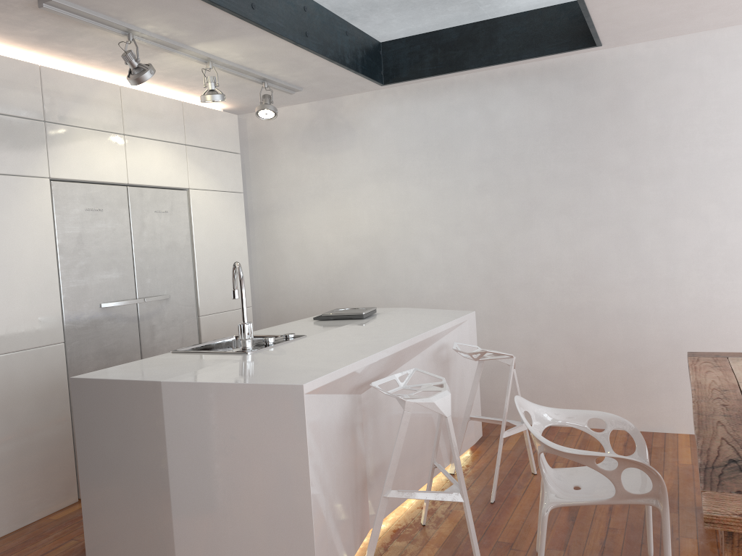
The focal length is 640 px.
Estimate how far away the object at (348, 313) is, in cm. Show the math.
Edges: (314, 317), (373, 314)
Physical size ~ 36.7 cm
Size in pixels = sqrt((373 - 314)**2 + (317 - 314)**2) = 59 px
Depth = focal length * physical size / size in pixels = 640 * 36.7 / 59 = 398.1 cm
